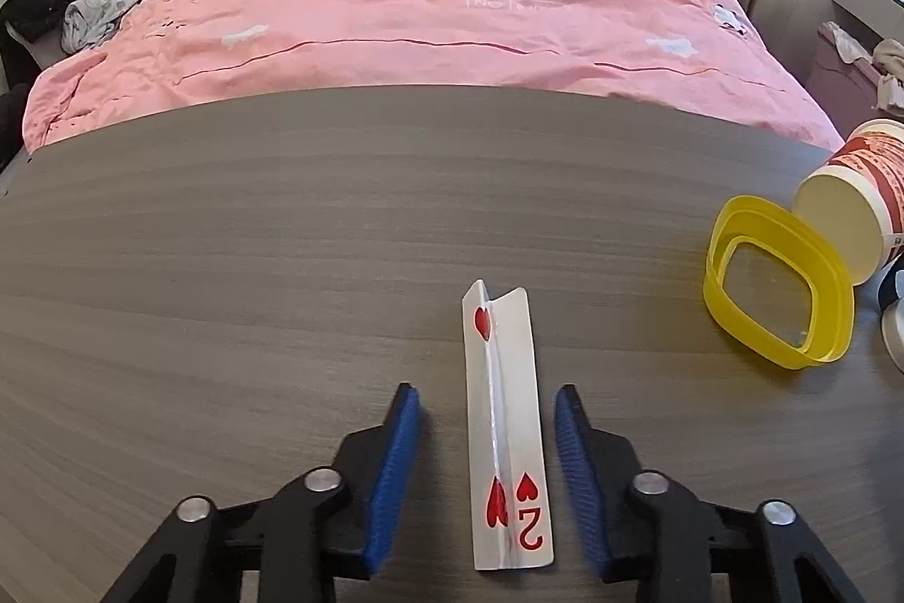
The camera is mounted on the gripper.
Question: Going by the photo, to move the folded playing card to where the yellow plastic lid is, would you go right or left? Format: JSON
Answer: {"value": "right"}

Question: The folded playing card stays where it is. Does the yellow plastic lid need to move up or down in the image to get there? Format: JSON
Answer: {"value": "down"}

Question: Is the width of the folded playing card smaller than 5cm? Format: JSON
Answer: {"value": true}

